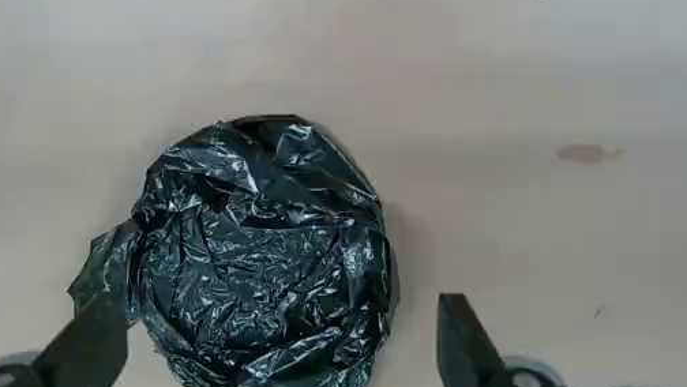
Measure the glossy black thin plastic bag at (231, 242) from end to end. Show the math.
True size: about 32.8 cm
Opposite edges: (146, 179), (377, 350)
Size in the image = sqrt((377 - 146)^2 + (350 - 179)^2) = 287 px
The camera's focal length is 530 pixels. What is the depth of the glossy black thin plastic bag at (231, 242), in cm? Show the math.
Distance from the camera = focal length * true size / size in the image = 530 * 32.8 / 287 = 60.6 cm
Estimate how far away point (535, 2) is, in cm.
58.7
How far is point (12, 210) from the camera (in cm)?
65.0
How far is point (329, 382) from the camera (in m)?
0.614
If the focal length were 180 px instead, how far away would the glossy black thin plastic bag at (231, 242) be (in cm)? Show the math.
Distance from the camera = focal length * true size / size in the image = 180 * 32.8 / 287 = 20.6 cm
